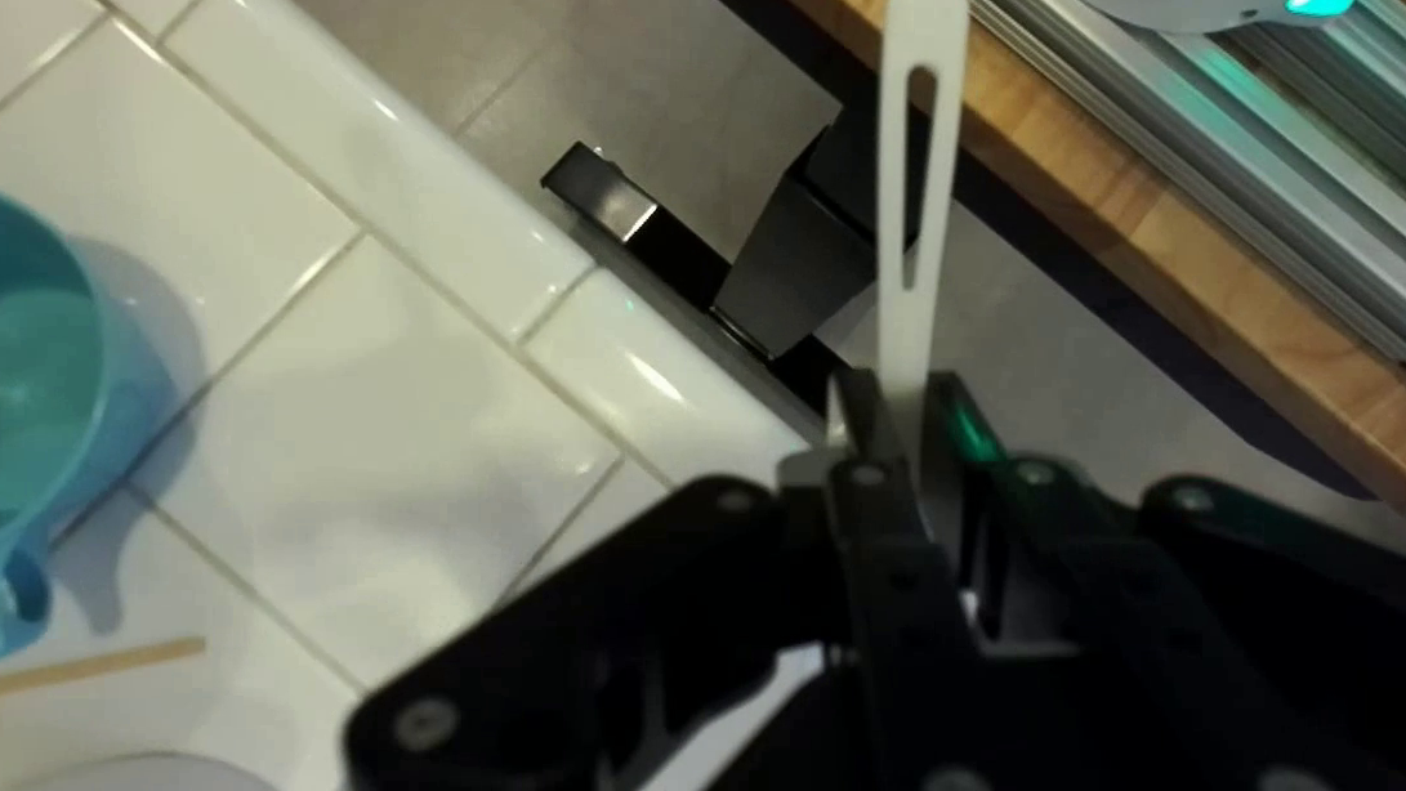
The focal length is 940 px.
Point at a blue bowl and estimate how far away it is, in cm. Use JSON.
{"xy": [7, 380], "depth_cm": 28.4}
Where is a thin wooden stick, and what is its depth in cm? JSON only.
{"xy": [65, 671], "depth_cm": 27.8}
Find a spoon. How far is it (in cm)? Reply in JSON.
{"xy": [907, 329], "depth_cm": 16.7}
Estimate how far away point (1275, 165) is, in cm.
39.1
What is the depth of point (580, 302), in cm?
31.3
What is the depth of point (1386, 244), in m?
0.395
